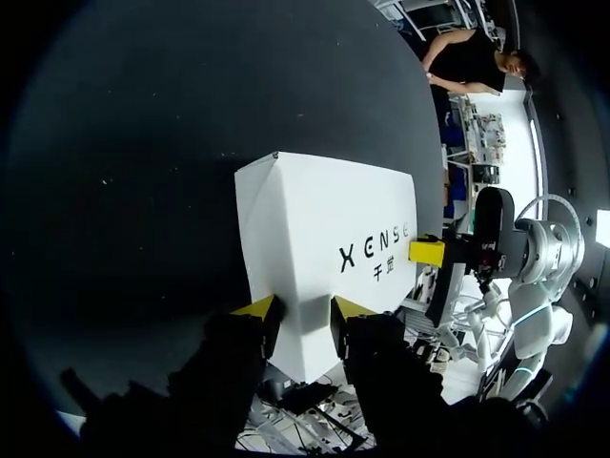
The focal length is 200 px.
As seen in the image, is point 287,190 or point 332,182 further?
point 332,182

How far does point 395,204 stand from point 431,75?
1.176 meters

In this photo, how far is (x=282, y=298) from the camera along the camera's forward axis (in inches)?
3.92

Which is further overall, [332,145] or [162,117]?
[332,145]

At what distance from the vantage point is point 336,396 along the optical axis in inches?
27.81

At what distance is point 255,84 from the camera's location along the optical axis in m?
0.120

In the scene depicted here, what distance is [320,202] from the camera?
104 mm

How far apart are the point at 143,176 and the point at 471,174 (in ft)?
15.158

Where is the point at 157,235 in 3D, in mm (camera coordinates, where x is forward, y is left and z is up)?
(92, 84, -6)

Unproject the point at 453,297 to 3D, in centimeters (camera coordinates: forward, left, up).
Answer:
(133.1, -127.7, -63.6)

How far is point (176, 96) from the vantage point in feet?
0.284

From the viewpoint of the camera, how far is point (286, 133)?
14.3 centimetres

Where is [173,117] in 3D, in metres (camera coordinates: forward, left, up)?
(0.089, 0.079, 0.064)

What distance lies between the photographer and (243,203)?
11.4 centimetres

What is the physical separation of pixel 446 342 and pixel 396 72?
6.405ft

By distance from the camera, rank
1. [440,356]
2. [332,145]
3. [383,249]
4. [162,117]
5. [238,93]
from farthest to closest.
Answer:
[440,356] → [332,145] → [383,249] → [238,93] → [162,117]

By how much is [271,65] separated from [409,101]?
33.3 cm

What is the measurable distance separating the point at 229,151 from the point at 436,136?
600 millimetres

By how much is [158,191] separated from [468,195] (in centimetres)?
462.3

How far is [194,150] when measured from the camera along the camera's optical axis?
10.2cm

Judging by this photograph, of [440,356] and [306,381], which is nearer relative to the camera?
[306,381]

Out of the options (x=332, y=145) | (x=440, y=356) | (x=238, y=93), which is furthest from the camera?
(x=440, y=356)

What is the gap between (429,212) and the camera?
0.410 metres
